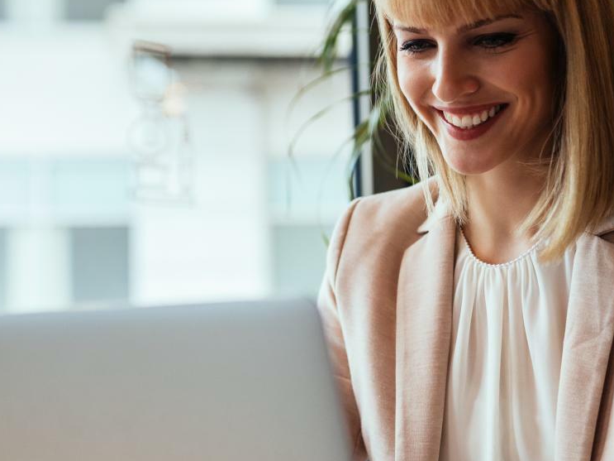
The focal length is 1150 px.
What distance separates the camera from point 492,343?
120 centimetres

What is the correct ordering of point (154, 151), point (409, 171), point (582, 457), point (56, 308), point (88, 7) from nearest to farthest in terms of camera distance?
point (56, 308) < point (582, 457) < point (409, 171) < point (154, 151) < point (88, 7)

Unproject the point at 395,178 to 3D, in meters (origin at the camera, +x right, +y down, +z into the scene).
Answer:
(0.15, -0.09, 1.97)

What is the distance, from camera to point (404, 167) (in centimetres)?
194

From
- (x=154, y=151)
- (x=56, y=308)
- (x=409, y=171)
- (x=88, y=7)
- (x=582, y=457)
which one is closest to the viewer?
(x=56, y=308)

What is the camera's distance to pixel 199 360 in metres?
0.78

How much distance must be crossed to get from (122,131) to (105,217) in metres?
1.00

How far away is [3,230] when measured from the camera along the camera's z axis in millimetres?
3232

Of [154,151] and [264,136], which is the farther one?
[264,136]

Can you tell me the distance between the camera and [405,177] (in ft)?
5.35

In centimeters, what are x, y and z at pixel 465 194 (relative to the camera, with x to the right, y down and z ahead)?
(17, -4, 128)

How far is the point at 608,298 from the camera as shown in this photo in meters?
1.10

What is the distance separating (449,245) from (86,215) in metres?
2.34

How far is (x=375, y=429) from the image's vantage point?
1202mm

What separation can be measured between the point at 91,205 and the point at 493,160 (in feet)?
7.55

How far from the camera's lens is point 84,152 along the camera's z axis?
2.89 meters

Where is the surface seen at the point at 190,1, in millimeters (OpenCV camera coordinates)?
(-303, -594, 2974)

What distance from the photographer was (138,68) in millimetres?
2550

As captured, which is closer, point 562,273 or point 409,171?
point 562,273

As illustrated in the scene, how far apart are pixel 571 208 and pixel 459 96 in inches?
6.1

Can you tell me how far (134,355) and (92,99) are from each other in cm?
217

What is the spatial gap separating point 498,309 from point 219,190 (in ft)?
6.57

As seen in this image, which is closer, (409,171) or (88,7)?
(409,171)
